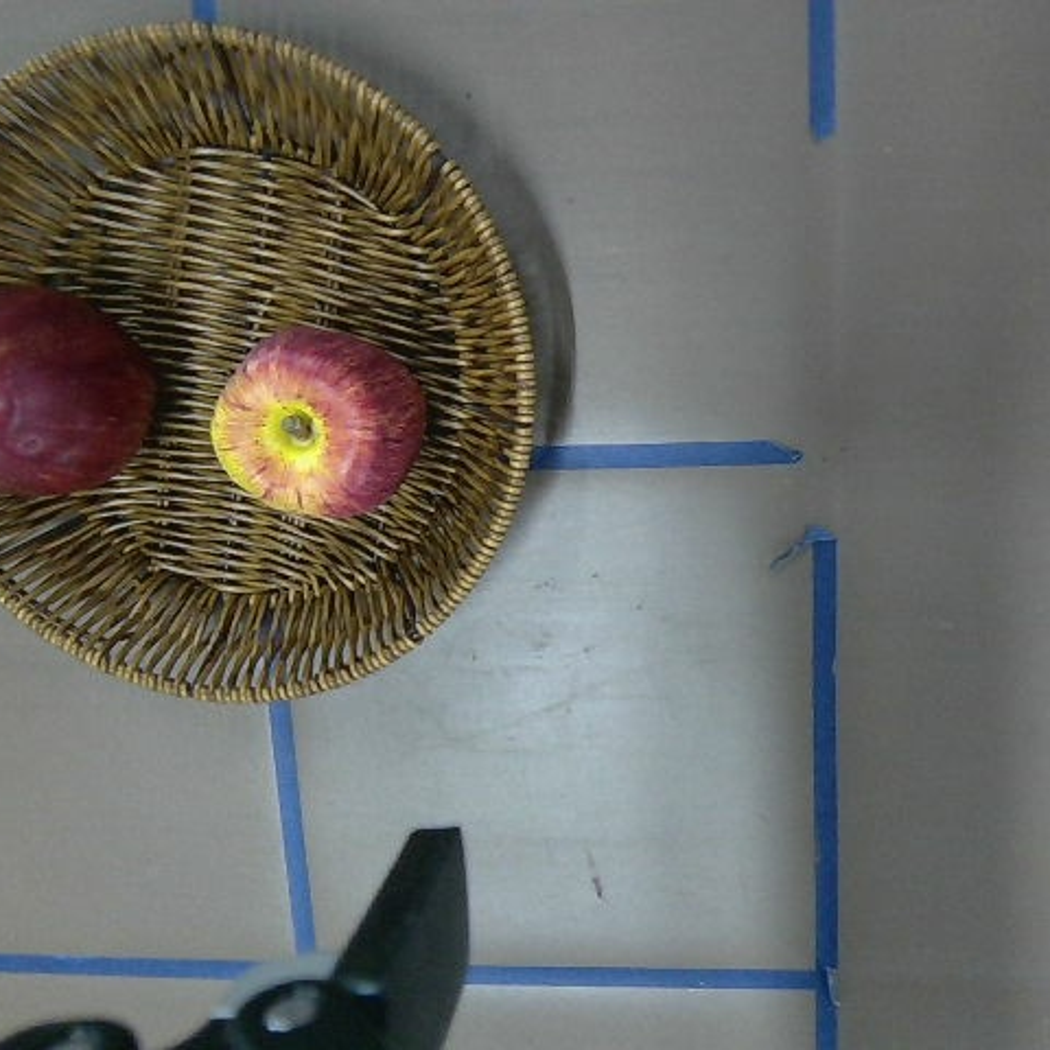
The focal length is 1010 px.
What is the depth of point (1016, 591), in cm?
40.9
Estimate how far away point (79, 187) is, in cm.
38.7
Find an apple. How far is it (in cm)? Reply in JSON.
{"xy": [318, 427], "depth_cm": 34.7}
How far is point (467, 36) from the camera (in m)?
0.38
